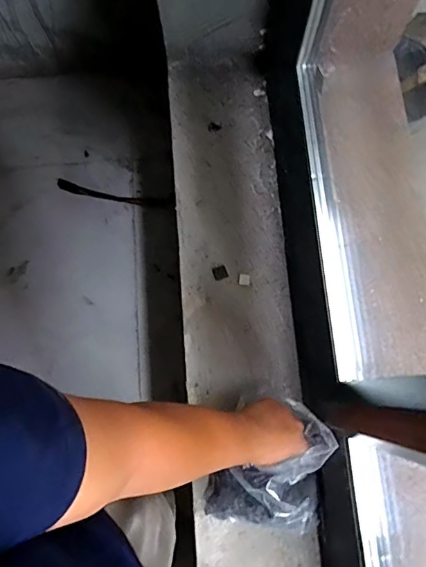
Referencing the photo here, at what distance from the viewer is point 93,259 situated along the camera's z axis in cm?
147.2

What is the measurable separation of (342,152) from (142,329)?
0.839 meters

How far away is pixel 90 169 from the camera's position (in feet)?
4.979

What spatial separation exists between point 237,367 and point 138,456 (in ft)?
1.326

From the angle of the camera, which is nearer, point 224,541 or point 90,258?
point 224,541

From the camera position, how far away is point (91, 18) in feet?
4.501

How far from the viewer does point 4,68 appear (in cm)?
153.7

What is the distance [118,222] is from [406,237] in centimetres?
94.9

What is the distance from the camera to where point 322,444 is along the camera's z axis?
2.152 ft

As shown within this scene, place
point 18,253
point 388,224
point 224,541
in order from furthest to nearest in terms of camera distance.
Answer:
1. point 18,253
2. point 388,224
3. point 224,541

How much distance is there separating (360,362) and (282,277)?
0.189 m

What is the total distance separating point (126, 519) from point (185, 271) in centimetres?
40.5

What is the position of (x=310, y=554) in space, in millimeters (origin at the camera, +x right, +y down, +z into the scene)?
(147, 406, 704)

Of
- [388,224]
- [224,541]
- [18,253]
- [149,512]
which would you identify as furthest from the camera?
[18,253]

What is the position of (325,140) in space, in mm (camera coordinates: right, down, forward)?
(198, -251, 804)

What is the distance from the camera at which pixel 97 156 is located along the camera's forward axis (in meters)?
1.517

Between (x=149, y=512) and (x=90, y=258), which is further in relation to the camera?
(x=90, y=258)

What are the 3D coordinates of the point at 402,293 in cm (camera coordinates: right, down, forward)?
(32.6, 1.8, 79.2)

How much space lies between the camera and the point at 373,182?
811mm

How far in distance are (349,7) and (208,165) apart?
34.8 cm

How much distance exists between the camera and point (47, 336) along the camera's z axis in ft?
4.650

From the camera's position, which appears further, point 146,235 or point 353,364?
point 146,235

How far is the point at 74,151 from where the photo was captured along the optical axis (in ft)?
5.004
